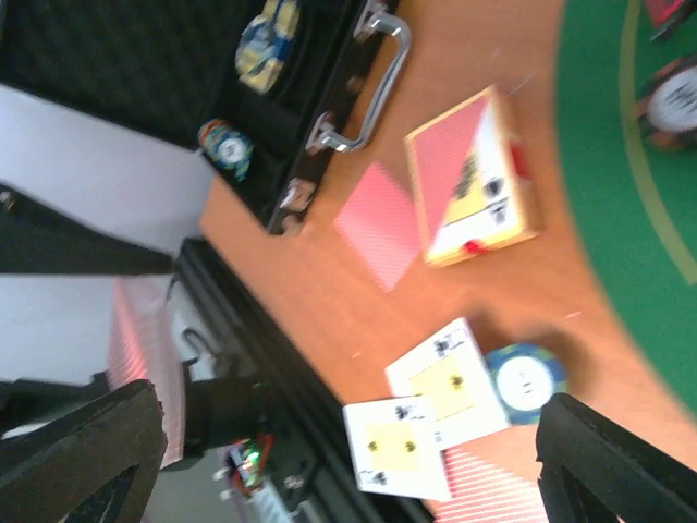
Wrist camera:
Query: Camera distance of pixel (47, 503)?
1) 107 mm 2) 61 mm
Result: 2)
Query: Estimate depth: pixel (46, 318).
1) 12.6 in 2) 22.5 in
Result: 2)
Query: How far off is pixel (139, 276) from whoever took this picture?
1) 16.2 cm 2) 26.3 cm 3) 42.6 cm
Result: 1)
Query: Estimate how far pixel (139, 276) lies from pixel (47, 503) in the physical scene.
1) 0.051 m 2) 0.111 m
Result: 2)
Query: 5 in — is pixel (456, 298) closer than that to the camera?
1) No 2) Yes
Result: 1)
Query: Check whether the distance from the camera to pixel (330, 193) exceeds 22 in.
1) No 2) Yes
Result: 1)
